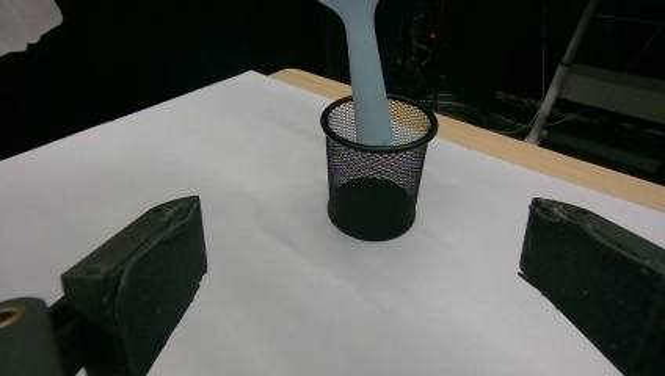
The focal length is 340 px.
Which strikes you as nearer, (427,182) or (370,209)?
(370,209)

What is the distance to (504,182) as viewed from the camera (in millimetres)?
358

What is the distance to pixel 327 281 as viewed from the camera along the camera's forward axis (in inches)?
10.35

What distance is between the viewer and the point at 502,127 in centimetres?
169.3

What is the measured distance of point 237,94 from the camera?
52.4cm

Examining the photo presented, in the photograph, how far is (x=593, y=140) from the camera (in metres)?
1.64

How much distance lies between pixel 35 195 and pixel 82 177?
1.66 inches

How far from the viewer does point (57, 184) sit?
0.35 m

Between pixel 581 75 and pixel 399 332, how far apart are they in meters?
1.56

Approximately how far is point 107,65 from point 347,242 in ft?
2.29

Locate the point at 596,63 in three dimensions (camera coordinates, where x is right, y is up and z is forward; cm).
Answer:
(108.6, 51.0, 138.7)

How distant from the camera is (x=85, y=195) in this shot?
0.34 meters

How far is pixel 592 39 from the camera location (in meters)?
1.36

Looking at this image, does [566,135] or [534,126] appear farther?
[566,135]

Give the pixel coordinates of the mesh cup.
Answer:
(378, 166)

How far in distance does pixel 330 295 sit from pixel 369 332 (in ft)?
0.13

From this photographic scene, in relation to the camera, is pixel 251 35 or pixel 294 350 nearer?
pixel 294 350

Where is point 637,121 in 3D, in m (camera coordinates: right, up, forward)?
(1.482, 0.321, 1.641)
